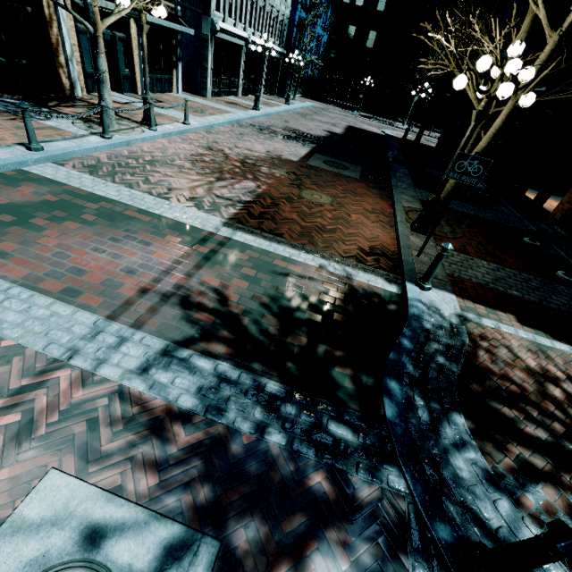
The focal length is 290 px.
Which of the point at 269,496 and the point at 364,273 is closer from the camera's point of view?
the point at 269,496

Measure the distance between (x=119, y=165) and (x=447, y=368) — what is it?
783 cm

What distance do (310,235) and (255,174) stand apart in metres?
3.54

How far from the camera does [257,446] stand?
8.25 ft

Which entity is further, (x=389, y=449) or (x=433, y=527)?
(x=389, y=449)

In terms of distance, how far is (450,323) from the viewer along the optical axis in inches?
170

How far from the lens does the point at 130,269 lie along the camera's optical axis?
397cm

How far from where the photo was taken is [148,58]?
14.2 metres

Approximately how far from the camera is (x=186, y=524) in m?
2.01

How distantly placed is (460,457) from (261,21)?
28888mm

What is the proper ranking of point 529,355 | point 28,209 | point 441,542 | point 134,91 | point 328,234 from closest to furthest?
1. point 441,542
2. point 529,355
3. point 28,209
4. point 328,234
5. point 134,91

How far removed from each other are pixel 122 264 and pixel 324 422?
3350 mm

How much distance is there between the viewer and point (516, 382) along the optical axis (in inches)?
145

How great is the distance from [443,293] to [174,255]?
179 inches

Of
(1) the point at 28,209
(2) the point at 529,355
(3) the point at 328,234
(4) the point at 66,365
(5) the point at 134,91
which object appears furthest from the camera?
(5) the point at 134,91

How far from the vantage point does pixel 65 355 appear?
2791mm

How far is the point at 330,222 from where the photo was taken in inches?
266

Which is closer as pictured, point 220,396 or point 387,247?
point 220,396

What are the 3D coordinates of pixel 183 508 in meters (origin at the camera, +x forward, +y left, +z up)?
(2.07, 0.74, -1.62)

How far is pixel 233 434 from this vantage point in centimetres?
255

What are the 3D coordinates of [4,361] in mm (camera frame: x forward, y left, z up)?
(2633, 2588, -695)

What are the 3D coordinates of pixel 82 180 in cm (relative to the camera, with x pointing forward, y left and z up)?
(579, 411, 214)

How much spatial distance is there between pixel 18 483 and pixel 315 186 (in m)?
8.53
